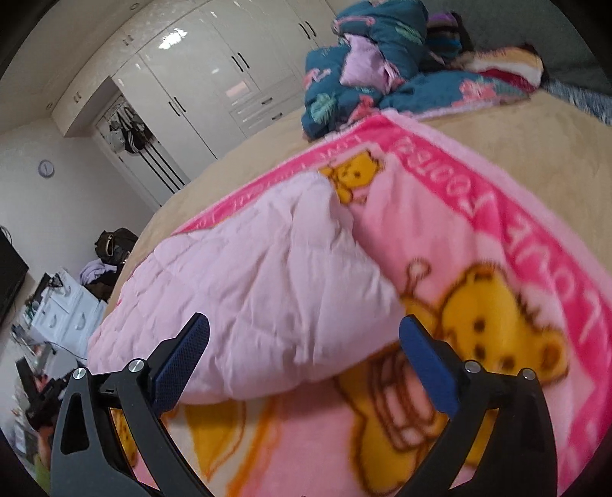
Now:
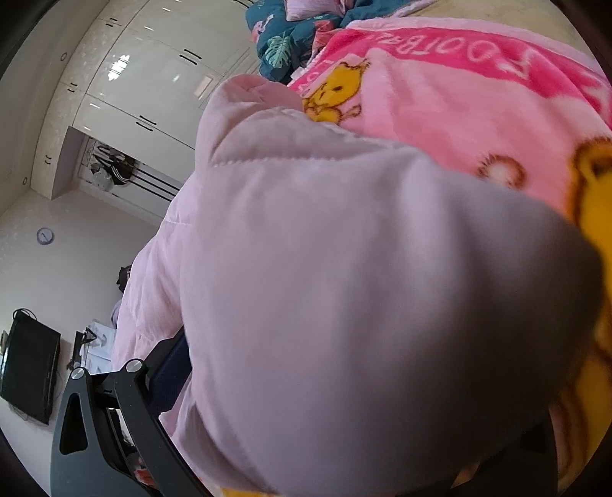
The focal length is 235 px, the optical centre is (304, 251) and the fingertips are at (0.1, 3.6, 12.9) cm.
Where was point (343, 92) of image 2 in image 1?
[359, 180]
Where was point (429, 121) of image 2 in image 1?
[399, 229]
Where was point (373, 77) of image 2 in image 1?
[382, 182]
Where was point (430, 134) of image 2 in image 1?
[395, 238]
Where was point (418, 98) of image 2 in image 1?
[401, 210]
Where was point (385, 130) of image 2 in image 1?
[374, 225]
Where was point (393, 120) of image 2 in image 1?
[381, 221]
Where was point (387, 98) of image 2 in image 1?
[384, 202]
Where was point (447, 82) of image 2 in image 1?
[423, 204]
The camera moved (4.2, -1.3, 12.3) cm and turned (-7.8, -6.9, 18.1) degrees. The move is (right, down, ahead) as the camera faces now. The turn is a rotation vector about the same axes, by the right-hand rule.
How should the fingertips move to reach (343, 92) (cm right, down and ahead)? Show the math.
In image 1: (359, 180)
Lens distortion: too large to triangulate
Depth ≈ 23.4 cm
Right of the camera ≈ 4.7 cm
Down from the camera ≈ -19.2 cm
Offset = (right, down, depth) - fingertips = (4.7, -19.2, 23.4) - (0.1, 3.6, 12.9) = (4.6, -22.8, 10.5) cm
If I closed now, would that point be between the fingertips? no
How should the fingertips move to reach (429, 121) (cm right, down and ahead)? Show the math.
In image 1: (399, 229)
Lens distortion: too large to triangulate
Depth ≈ 12.7 cm
Right of the camera ≈ 8.6 cm
Down from the camera ≈ -9.0 cm
Offset = (right, down, depth) - fingertips = (8.6, -9.0, 12.7) - (0.1, 3.6, 12.9) = (8.5, -12.6, -0.2) cm
If I closed now, would that point be between the fingertips? no
